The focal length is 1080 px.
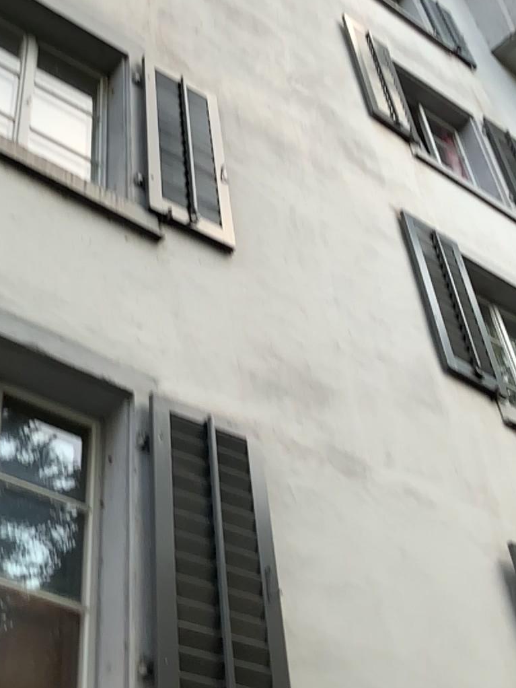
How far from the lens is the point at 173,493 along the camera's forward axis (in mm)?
4215

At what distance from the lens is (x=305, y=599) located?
4424 mm

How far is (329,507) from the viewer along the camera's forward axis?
4.86 meters

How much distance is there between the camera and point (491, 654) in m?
5.09

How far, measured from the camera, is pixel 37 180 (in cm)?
489

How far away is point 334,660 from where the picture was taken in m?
4.35

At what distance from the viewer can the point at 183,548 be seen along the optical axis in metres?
4.09

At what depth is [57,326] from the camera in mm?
4359

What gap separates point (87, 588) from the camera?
3.91 m
